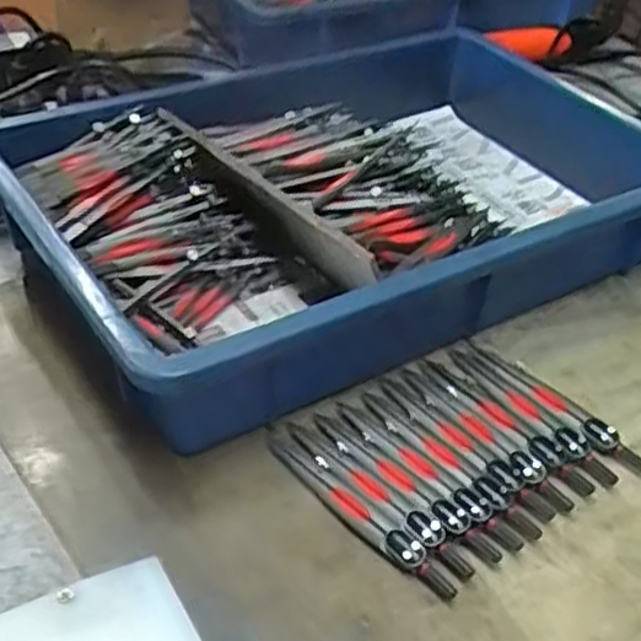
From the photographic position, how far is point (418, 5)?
32.48 inches

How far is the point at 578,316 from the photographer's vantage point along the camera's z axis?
555mm

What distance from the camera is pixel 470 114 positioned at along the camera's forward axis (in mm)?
771

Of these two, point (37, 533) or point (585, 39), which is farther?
point (585, 39)

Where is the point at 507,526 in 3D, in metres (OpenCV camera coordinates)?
(0.093, 0.103, 0.407)

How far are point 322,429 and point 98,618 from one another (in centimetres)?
15.4

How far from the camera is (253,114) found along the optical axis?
2.154ft

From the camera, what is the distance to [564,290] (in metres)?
0.570

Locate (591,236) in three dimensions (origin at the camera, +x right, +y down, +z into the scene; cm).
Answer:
(17.2, -5.3, 52.4)

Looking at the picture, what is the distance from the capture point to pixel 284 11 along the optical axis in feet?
2.650

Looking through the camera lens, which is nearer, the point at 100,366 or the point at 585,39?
the point at 100,366

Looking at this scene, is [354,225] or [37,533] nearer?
[37,533]

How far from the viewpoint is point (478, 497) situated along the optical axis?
1.359 ft

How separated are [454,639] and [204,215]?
0.319 metres

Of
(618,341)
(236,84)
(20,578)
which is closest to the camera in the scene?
(20,578)

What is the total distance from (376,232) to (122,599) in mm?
275

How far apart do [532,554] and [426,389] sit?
119mm

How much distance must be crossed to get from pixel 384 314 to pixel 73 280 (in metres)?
0.161

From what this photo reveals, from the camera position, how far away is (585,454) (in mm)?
444

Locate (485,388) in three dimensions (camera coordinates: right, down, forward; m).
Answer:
(0.098, 0.040, 0.487)

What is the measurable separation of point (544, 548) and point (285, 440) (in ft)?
0.484

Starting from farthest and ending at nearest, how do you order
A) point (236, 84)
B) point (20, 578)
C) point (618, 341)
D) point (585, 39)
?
1. point (585, 39)
2. point (236, 84)
3. point (618, 341)
4. point (20, 578)

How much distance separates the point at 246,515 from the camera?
1.374ft
